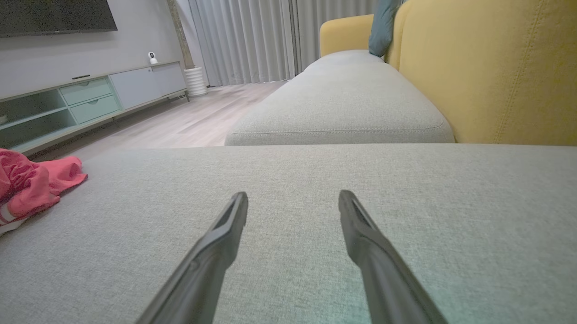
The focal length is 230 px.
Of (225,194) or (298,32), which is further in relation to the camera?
(298,32)

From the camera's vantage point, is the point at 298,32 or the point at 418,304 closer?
the point at 418,304

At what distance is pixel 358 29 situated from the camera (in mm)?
2380

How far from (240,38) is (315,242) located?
3974 mm

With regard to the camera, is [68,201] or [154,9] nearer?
[68,201]

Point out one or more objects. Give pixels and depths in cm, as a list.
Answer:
- yellow backrest (501, 65): 37.2 cm

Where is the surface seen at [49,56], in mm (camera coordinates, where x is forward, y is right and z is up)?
(1893, -2039, 907)

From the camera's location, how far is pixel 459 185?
7.98 inches

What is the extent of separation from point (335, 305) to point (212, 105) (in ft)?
9.003

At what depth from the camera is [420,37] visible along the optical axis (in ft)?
2.891

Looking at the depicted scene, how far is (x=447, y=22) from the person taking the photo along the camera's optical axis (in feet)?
2.005

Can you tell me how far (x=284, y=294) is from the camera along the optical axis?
0.130 meters

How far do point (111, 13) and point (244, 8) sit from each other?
5.613 feet

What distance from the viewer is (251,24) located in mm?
3435

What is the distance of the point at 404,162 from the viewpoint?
259 millimetres

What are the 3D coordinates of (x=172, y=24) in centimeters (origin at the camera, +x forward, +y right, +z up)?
(319.6, -158.7, 187.7)

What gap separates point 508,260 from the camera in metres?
0.129

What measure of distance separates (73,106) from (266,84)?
2.272 m
